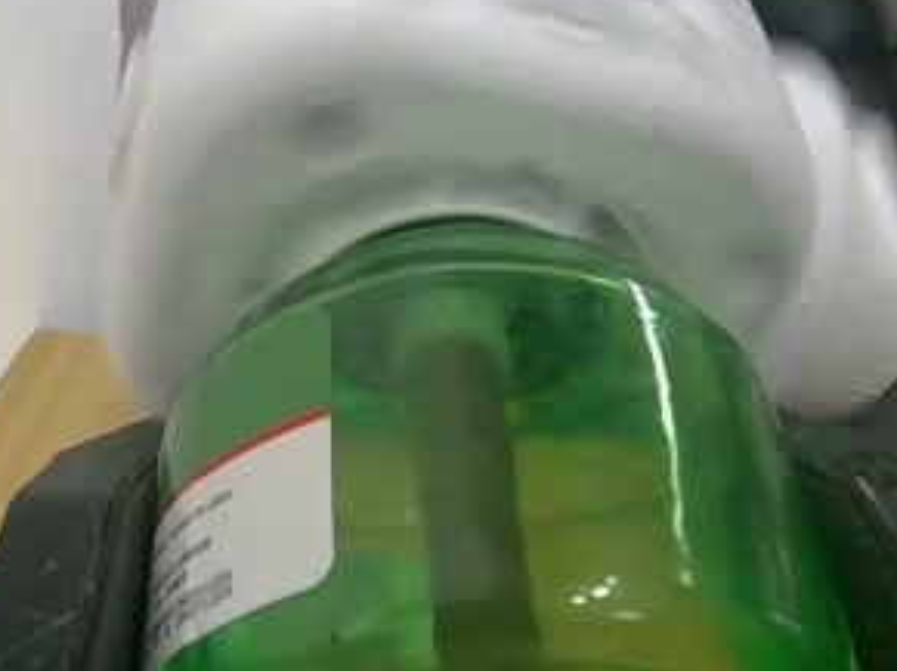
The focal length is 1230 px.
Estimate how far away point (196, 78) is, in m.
0.079
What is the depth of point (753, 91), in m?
0.089
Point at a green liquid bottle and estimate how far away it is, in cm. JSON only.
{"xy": [496, 647], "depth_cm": 6.0}
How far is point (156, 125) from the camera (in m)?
0.081
